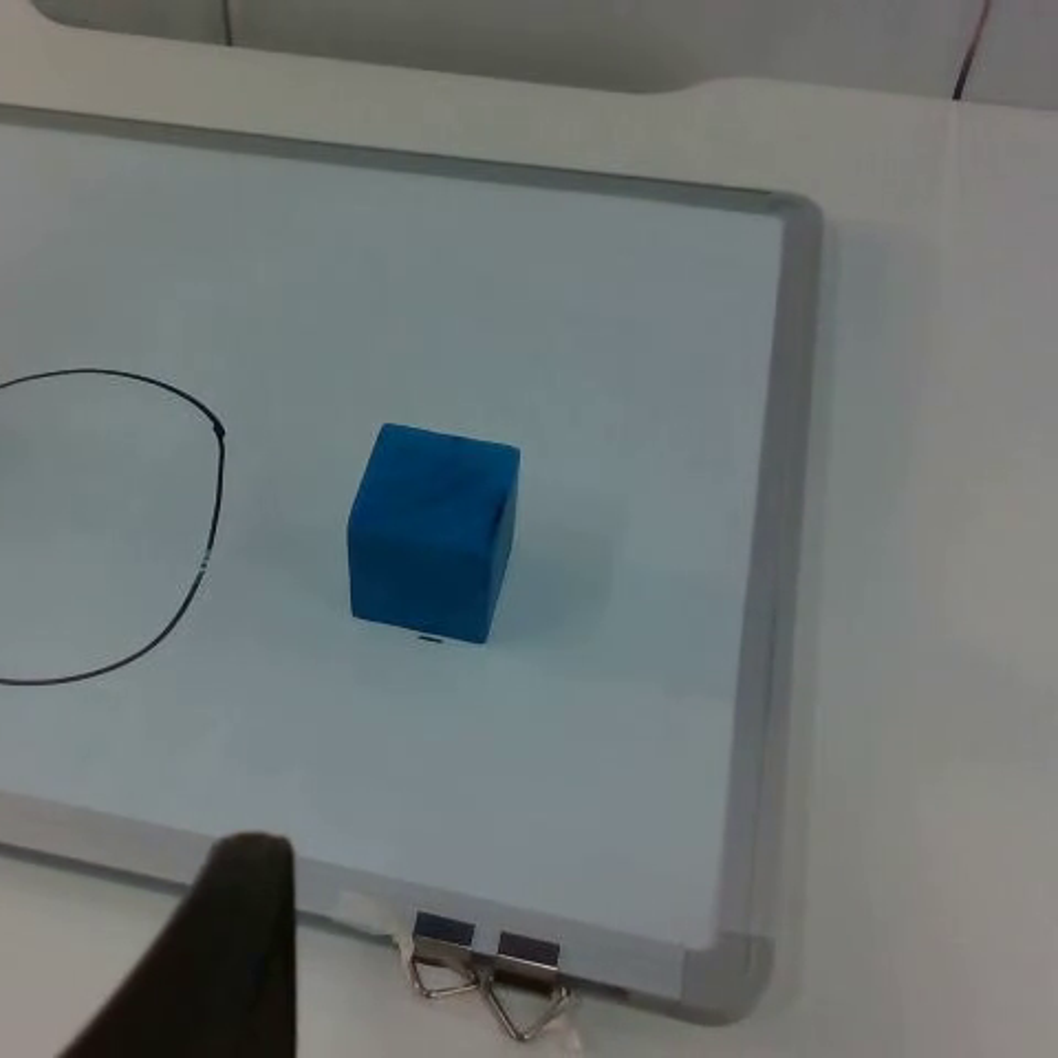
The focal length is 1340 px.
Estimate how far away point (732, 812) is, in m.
0.411
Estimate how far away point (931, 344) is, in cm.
54.9
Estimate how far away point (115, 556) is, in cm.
48.8
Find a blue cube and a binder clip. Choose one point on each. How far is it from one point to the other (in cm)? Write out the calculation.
Blue cube: pixel (435, 532), depth ≈ 42.2 cm
Binder clip: pixel (486, 979), depth ≈ 38.2 cm
Difference in the image plane ≈ 12.9 cm
Depth difference = 42.2 - 38.2 = 4.0 cm
Distance = sqrt(difference in the image plane^2 + depth difference^2) = sqrt(12.9^2 + 4.0^2) = 13.5 cm
